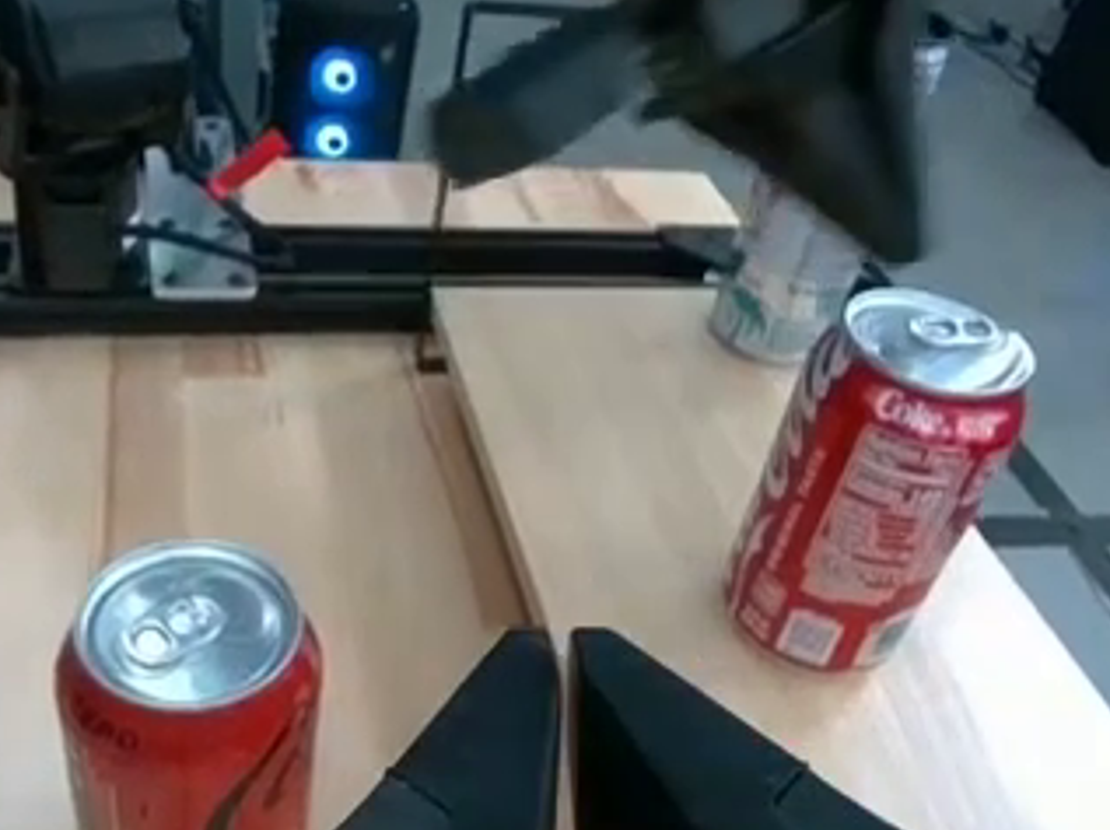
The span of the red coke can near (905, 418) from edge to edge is 6.3 centimetres.
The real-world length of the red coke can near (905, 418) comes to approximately 12.9 centimetres.
